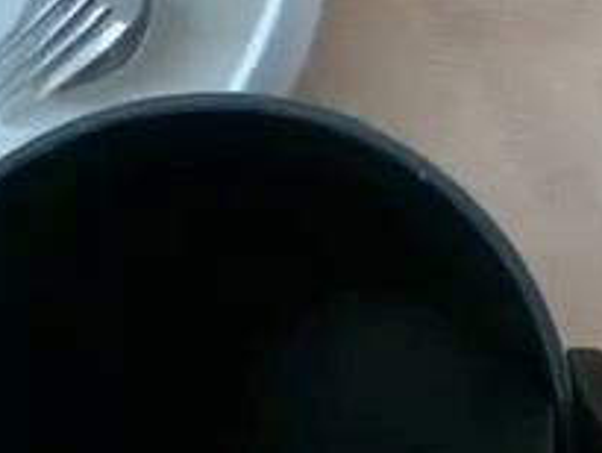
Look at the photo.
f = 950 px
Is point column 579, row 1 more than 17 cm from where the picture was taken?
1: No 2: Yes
2
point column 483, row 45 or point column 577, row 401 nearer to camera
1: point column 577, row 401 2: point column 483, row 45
1
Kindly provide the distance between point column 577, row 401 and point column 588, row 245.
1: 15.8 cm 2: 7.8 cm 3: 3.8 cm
1
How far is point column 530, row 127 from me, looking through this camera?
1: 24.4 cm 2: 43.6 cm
1
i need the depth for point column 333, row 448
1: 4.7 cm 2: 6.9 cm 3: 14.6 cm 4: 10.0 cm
3
